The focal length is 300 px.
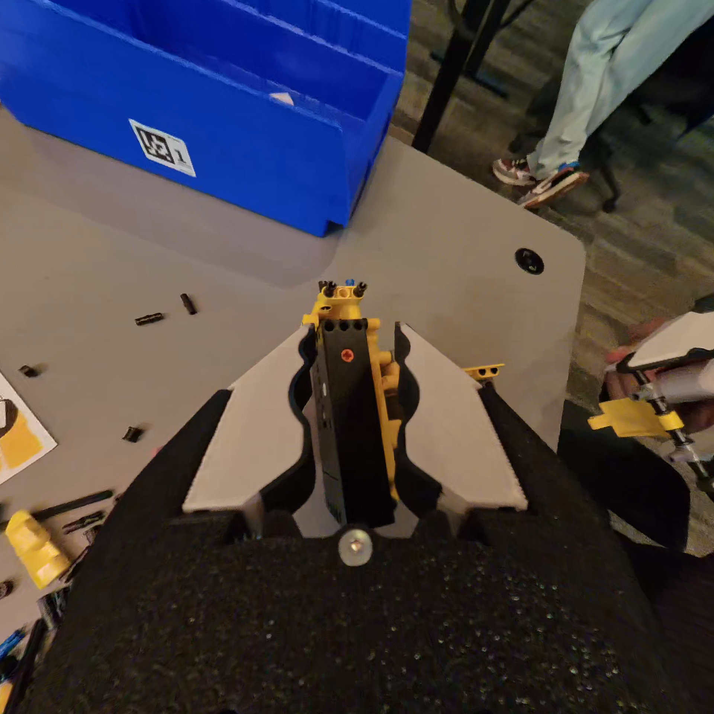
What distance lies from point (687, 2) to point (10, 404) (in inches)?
73.02

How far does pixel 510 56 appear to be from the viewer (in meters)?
2.175

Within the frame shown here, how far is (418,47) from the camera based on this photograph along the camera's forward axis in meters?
1.948

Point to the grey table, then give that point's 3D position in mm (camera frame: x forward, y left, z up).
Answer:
[444, 239], at (303, -89, 119)

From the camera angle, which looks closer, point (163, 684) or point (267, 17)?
point (163, 684)

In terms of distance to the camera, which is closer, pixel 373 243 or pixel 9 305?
pixel 9 305

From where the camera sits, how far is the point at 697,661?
187 mm

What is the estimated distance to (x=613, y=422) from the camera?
19.6cm

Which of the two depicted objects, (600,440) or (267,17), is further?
(600,440)

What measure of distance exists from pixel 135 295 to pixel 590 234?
81.02 inches

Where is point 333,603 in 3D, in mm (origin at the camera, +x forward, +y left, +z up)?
(45, 4, -37)

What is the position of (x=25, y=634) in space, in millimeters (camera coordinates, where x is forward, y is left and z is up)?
(142, 157, -132)

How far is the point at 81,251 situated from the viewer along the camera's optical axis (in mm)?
217

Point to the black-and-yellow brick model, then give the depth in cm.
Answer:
(349,405), 14.8 cm

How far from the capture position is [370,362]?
0.155m

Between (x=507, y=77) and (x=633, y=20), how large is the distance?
1.175 metres

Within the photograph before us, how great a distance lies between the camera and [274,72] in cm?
32.6

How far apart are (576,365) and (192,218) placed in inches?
56.95

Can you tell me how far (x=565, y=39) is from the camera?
2520 mm
